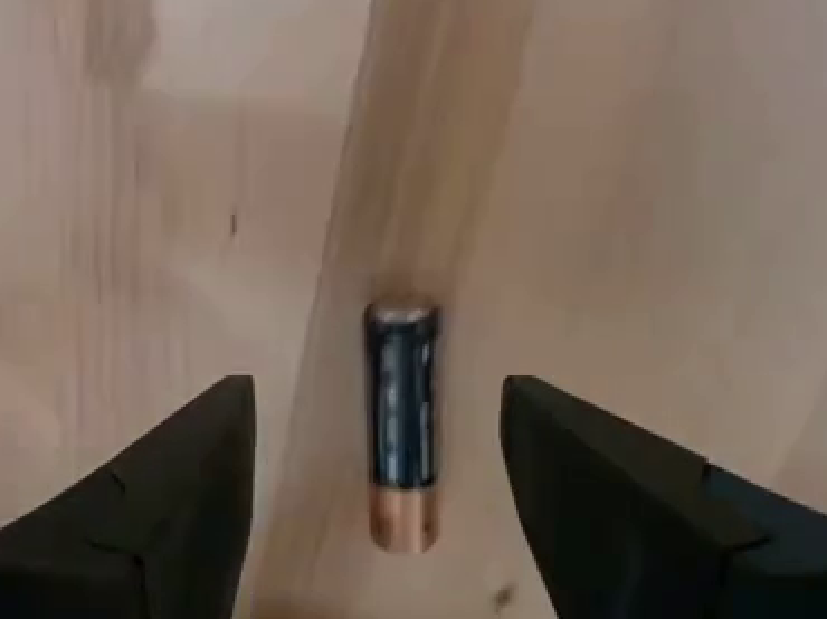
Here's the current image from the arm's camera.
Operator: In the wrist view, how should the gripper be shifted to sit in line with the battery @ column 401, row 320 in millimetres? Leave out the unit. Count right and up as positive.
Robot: [+6, +5]
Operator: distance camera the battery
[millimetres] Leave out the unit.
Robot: 130
